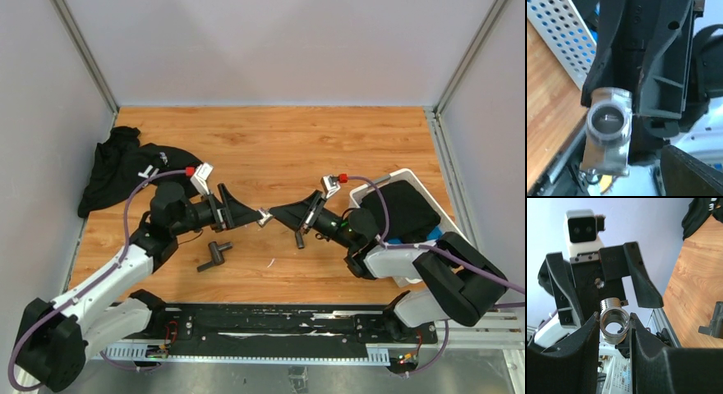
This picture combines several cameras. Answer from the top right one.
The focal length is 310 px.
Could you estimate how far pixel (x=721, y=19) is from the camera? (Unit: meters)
0.743 meters.

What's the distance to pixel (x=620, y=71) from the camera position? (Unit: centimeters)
24.3 centimeters.

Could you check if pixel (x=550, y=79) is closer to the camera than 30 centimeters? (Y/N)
N.

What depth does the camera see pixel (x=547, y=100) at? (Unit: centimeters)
47.2 centimeters.

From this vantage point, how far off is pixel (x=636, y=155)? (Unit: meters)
0.523 meters.

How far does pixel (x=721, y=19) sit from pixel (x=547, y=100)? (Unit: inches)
18.5 inches.

